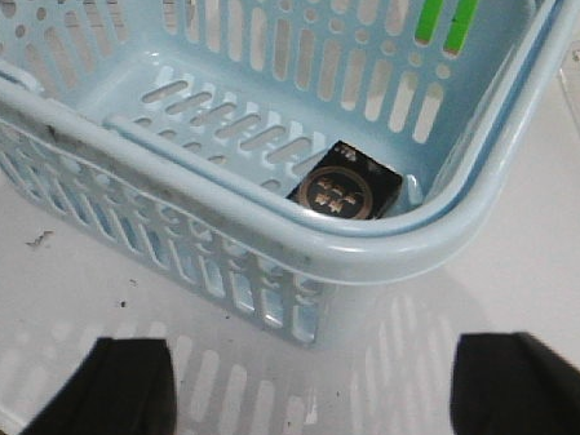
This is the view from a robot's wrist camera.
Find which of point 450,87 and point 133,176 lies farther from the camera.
point 450,87

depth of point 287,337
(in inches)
14.8

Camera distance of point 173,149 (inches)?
9.2

